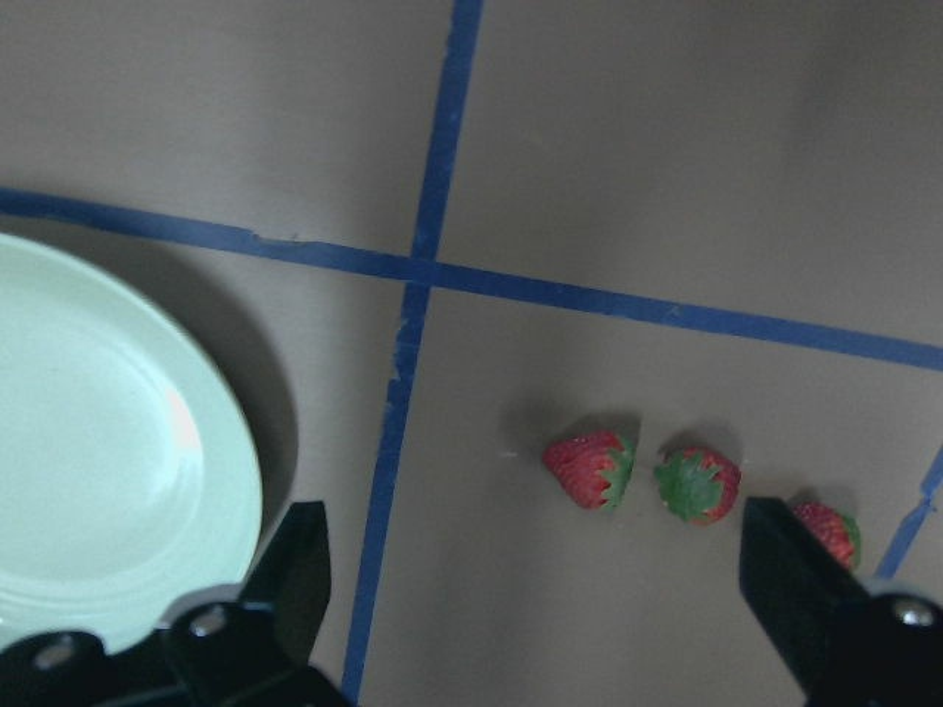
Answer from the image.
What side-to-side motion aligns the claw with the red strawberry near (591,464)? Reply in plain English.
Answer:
Looks like 2.8 cm to the right.
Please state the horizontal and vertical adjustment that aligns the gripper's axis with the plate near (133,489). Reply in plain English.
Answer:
Shift 16.0 cm to the left and 4.5 cm down.
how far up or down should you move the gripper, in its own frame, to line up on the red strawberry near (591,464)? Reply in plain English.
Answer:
Shift 2.6 cm down.
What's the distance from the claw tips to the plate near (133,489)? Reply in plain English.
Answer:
Estimated at 20.4 cm.
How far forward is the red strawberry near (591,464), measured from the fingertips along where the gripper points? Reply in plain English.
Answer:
Something like 10.3 cm.
